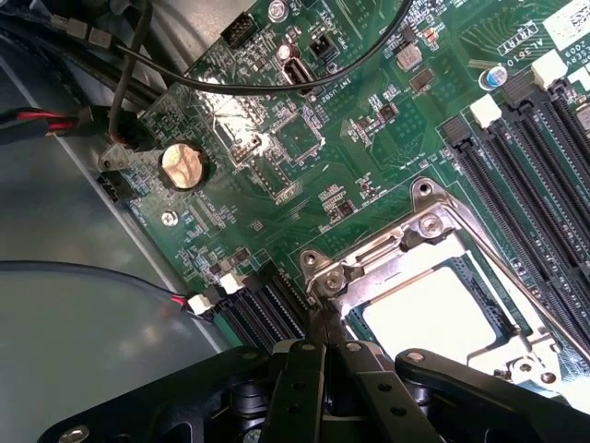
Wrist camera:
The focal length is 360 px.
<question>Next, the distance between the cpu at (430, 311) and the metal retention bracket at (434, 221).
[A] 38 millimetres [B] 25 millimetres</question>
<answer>[A]</answer>
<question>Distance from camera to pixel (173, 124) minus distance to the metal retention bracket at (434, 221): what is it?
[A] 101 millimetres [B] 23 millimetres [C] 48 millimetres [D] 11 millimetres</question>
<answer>[B]</answer>
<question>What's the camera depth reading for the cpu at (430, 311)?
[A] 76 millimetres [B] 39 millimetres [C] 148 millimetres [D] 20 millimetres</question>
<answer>[C]</answer>
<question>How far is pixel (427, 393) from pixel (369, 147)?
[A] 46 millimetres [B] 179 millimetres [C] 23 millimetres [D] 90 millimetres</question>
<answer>[D]</answer>
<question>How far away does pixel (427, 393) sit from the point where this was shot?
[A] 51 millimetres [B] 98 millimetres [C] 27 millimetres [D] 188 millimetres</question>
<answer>[B]</answer>
